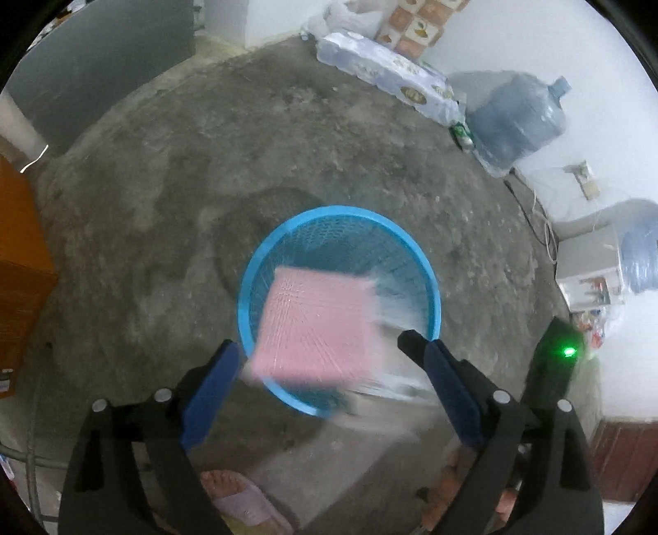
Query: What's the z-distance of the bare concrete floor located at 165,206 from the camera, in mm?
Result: I'd estimate 347 mm.
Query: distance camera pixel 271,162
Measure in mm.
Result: 414 mm.
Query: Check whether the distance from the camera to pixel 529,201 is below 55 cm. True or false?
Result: False.
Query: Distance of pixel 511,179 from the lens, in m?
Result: Roughly 0.721 m.
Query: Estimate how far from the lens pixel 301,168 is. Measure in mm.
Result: About 429 mm.
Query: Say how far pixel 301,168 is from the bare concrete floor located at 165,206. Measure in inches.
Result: Around 9.8 in, point to point.
